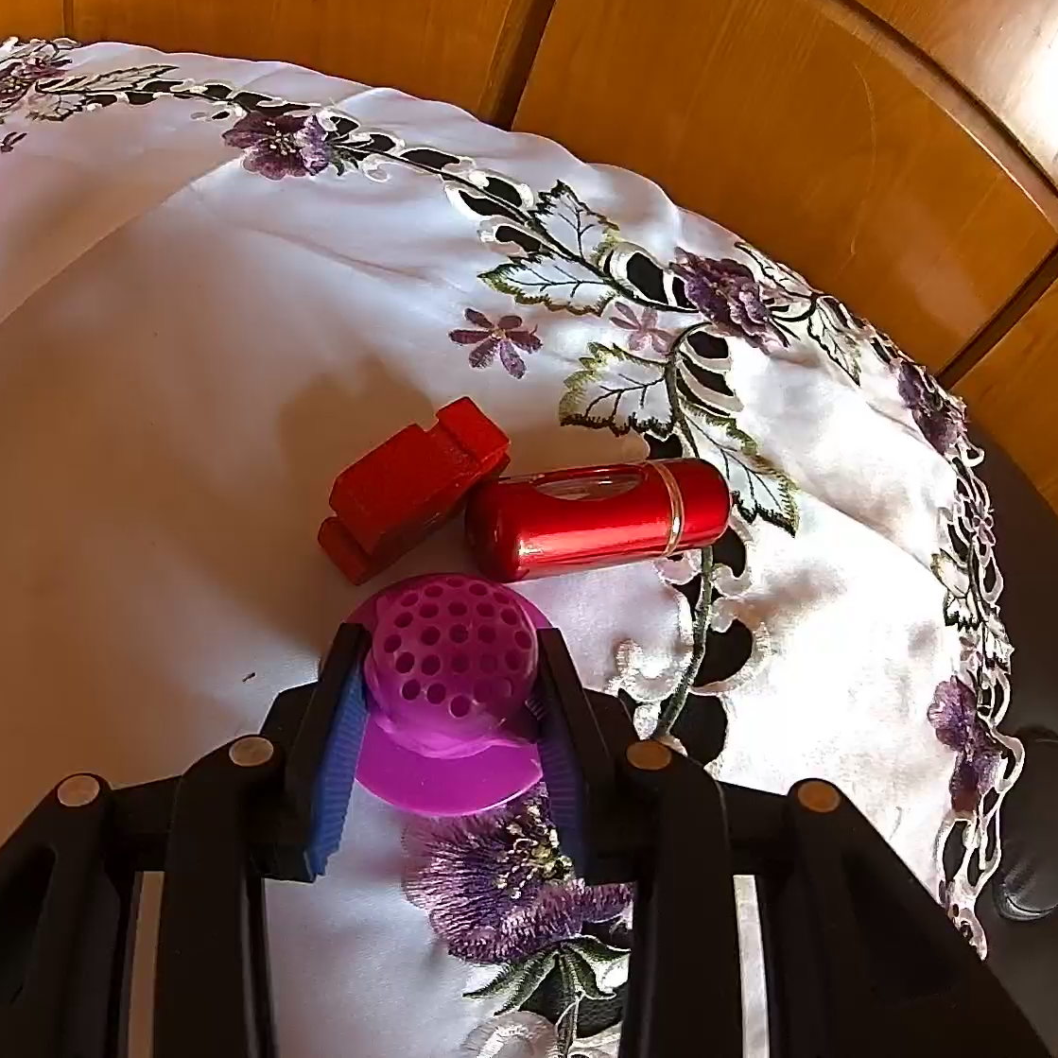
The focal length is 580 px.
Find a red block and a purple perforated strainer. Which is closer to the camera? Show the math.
Red block: pixel (415, 482), depth ≈ 11.7 cm
Purple perforated strainer: pixel (448, 662), depth ≈ 9.6 cm
Comparison: 9.6 < 11.7
Closer to the camera: purple perforated strainer
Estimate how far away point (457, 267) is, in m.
0.196
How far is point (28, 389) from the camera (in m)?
0.132
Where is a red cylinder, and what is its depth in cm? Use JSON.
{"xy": [595, 515], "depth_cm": 13.2}
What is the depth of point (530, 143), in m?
0.266
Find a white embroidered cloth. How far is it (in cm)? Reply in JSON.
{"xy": [131, 397], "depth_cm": 14.1}
